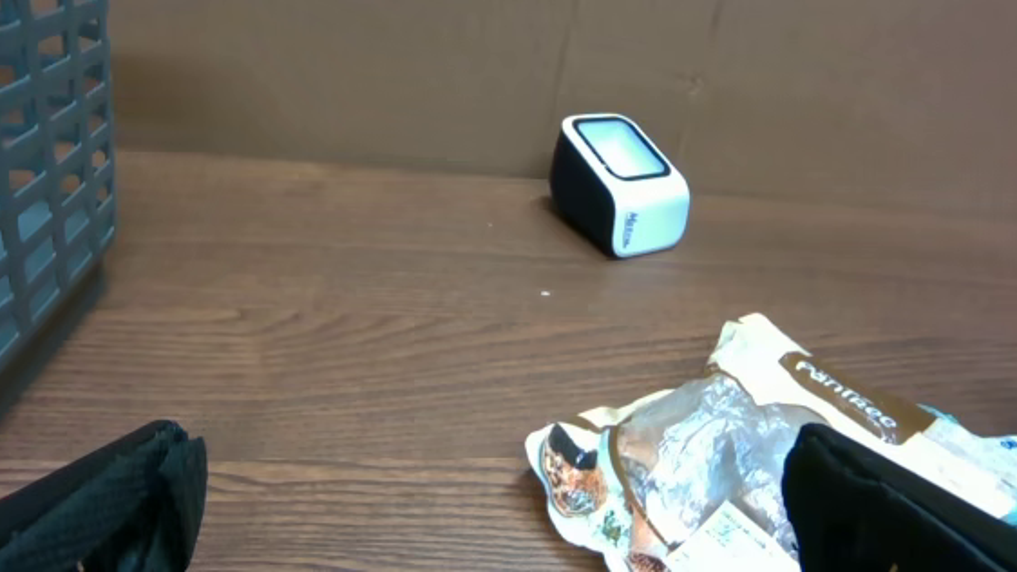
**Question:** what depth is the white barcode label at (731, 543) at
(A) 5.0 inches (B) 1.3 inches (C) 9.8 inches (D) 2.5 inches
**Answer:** C

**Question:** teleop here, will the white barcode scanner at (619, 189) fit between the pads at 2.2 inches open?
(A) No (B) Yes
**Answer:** A

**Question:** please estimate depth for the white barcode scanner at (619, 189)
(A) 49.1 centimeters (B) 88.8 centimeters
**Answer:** A

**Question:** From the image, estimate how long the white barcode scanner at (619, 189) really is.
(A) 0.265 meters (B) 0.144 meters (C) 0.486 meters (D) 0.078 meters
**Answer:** B

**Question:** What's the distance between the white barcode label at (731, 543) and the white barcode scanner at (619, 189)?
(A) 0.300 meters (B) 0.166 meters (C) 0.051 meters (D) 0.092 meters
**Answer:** A

